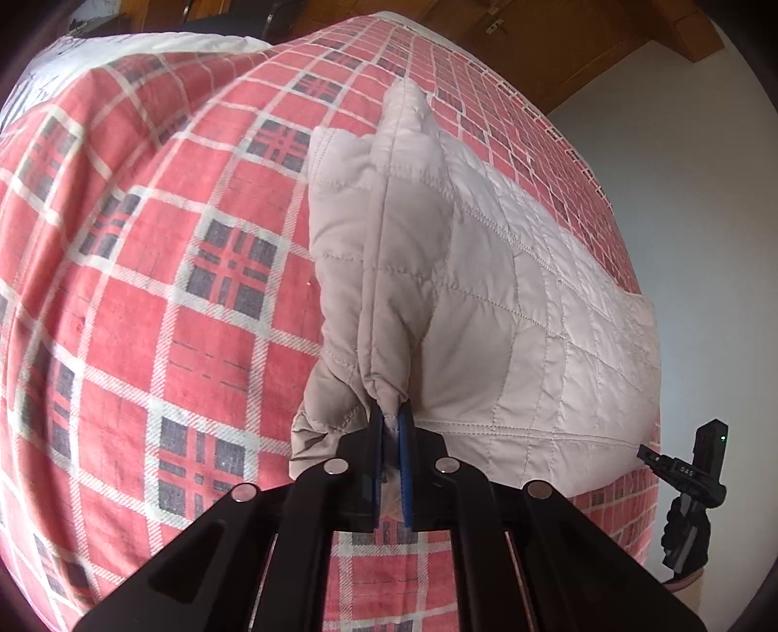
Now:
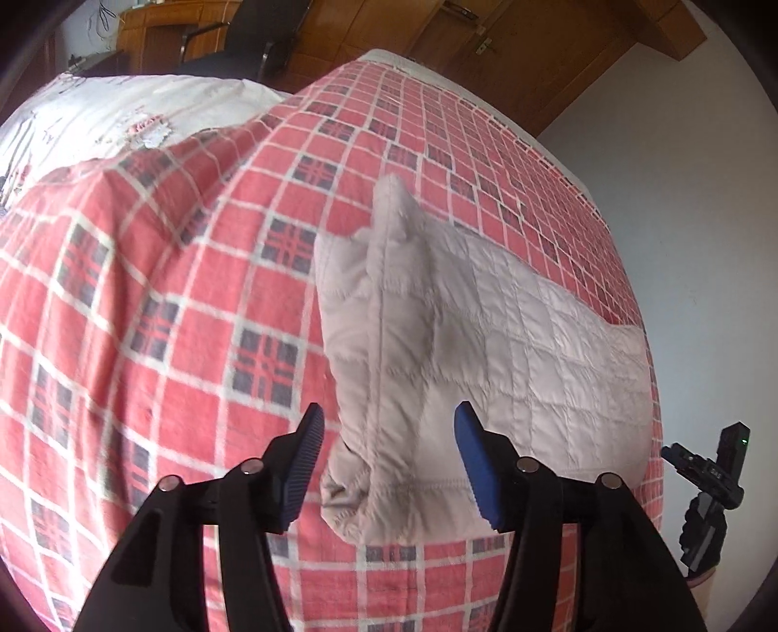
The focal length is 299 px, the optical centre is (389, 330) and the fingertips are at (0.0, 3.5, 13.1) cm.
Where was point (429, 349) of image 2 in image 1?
[445, 250]
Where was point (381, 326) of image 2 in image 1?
[383, 213]
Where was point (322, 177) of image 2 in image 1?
[325, 92]
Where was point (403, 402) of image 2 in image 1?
[405, 312]
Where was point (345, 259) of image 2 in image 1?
[347, 149]
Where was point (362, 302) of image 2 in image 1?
[363, 193]
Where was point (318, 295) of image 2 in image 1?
[310, 189]
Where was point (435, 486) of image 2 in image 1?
[446, 429]
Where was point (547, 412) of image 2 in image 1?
[581, 360]
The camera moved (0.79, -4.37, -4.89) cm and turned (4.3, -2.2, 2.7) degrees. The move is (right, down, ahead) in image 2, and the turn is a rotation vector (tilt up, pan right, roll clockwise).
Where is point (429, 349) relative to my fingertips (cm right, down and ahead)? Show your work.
Match in image 1: (445, 250)
Lens distortion: small
Corrected for the turn = (445, 250) rotated by (-4.3, 2.2, -2.7) degrees = (453, 270)
Disparity in y = 270 - 349 = -79 px
Pixels from centre = 270 - 330 = -60 px
Depth = (focal length × move down - pixels from centre × move ahead) / disparity = (299 × (-4.37) - (-60) × (-4.89)) / (-79) = (-1306.63 - 293.4) / (-79) = -1600.03 / (-79) = 20.3 cm
Right of the camera = (x - centre x) × depth / focal length = (429 - 389) × 20.3 / 299 = 2.7 cm
Down from the camera = (y - centre y) × depth / focal length = (349 - 330) × 20.3 / 299 = 1.3 cm
Offset = (right, down, depth) - fingertips = (2.7, 1.3, 20.3) - (0.0, 3.5, 13.1) = (2.7, -2.2, 7.2) cm
Between the fingers? no
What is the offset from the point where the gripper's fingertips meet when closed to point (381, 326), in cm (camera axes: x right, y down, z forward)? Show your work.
Match in image 1: (383, 213)
Lens distortion: small
Corrected for the turn = (383, 213) rotated by (-4.3, 2.2, -2.7) degrees = (390, 238)
Disparity in y = 238 - 326 = -88 px
Pixels from centre = 238 - 330 = -92 px
Depth = (focal length × move down - pixels from centre × move ahead) / disparity = (299 × (-4.37) - (-92) × (-4.89)) / (-88) = (-1306.63 - 449.88) / (-88) = -1756.51 / (-88) = 20.0 cm
Right of the camera = (x - centre x) × depth / focal length = (381 - 389) × 20.0 / 299 = -0.5 cm
Down from the camera = (y - centre y) × depth / focal length = (326 - 330) × 20.0 / 299 = -0.3 cm
Offset = (right, down, depth) - fingertips = (-0.5, -0.3, 20.0) - (0.0, 3.5, 13.1) = (-0.5, -3.8, 6.9) cm
Between the fingers? no
